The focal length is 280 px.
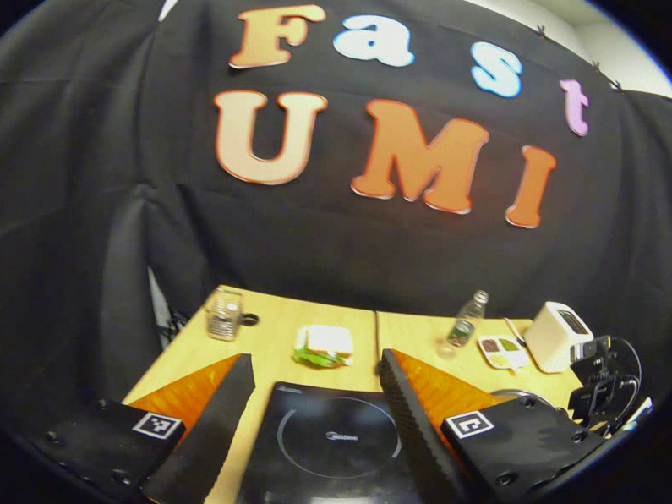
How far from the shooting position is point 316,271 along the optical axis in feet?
2.833

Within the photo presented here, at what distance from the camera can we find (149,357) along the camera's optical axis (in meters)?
0.860

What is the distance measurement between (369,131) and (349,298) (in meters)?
0.600

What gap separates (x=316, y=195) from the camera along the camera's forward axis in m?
0.769

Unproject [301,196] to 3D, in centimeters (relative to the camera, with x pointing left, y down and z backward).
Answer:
(10.1, -18.4, -77.3)

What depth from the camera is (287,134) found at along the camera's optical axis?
70.4 centimetres

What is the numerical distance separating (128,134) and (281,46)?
1.997ft

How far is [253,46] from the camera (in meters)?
0.590

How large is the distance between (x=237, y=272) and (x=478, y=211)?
0.824 meters

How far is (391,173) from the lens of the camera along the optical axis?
724mm

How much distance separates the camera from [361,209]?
0.773 m

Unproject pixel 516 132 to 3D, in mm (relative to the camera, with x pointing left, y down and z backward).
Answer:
(-590, -417, -641)

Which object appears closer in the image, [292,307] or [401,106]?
[401,106]

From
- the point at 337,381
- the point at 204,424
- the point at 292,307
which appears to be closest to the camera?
the point at 204,424

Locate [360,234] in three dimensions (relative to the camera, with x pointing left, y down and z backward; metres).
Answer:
(-0.074, -0.058, -0.802)

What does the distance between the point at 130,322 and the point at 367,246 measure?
36.02 inches

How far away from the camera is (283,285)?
2.939 feet

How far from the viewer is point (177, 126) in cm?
71.1

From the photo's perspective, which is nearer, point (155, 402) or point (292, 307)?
point (155, 402)

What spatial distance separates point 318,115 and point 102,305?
96.4 centimetres

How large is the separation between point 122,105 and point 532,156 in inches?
53.74

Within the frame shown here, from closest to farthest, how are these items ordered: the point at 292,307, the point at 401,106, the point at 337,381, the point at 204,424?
the point at 204,424, the point at 337,381, the point at 401,106, the point at 292,307
